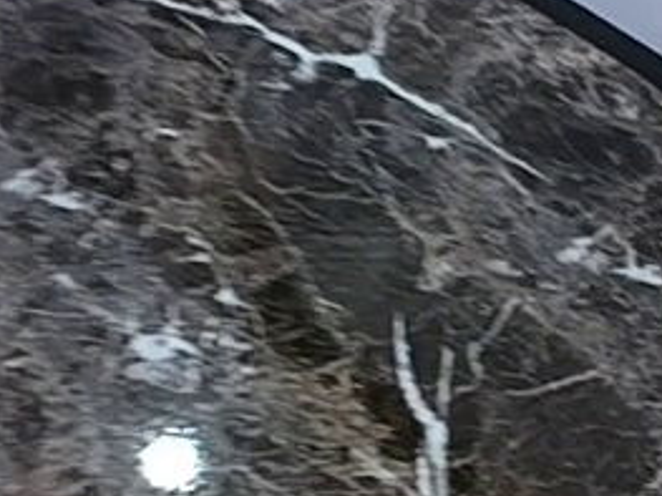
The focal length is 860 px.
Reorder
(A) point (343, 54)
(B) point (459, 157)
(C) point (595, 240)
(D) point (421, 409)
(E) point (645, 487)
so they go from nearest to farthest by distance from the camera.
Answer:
(E) point (645, 487), (D) point (421, 409), (C) point (595, 240), (B) point (459, 157), (A) point (343, 54)

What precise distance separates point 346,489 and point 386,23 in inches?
8.85

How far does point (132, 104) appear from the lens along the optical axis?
399mm

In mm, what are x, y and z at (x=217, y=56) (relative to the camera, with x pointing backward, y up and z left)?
(-409, 92, 56)

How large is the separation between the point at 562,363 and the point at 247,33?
0.728 feet

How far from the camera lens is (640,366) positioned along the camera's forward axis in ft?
1.003

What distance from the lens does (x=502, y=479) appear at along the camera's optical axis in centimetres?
29.1

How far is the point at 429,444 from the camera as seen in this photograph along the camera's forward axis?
301 mm

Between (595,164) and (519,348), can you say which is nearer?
(519,348)

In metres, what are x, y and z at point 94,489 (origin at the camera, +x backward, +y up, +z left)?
(-0.305, -0.088, 0.090)

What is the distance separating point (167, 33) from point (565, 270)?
9.02 inches

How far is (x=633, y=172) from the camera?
0.351m

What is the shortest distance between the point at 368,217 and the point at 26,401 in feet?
0.516

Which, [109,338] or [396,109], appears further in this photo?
[396,109]

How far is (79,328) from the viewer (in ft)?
1.119

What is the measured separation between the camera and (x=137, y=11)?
43.4 centimetres

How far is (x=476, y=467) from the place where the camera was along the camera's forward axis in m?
0.294

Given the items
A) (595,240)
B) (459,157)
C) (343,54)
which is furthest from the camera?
(343,54)

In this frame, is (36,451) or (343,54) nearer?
(36,451)

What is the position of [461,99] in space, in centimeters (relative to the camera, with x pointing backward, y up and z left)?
(-38.0, 6.7, -5.8)

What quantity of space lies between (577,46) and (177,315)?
222 millimetres

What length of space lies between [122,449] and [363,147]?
0.161 meters

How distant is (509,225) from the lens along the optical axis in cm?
34.4
